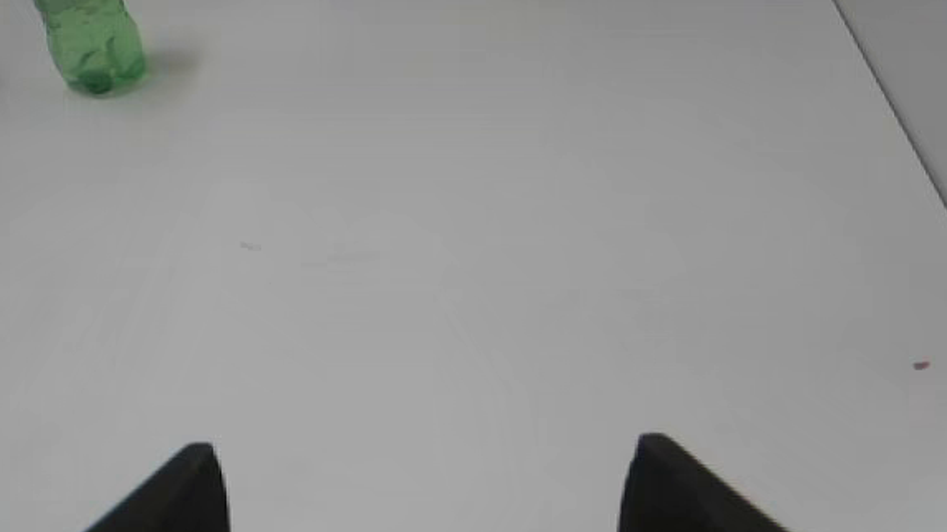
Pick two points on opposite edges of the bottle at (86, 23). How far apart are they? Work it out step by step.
Actual size ~ 5.2 cm
Endpoints: (49, 38), (126, 9)
Apparent size = sqrt((126 - 49)**2 + (38 - 9)**2) = 82 px
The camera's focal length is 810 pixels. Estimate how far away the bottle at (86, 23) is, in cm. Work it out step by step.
Depth = focal length * actual size / apparent size = 810 * 5.2 / 82 = 51.4 cm
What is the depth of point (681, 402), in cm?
39.8
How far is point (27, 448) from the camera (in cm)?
39.3
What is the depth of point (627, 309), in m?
0.43
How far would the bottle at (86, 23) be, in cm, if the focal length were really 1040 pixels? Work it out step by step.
Depth = focal length * actual size / apparent size = 1040 * 5.2 / 82 = 66.0 cm
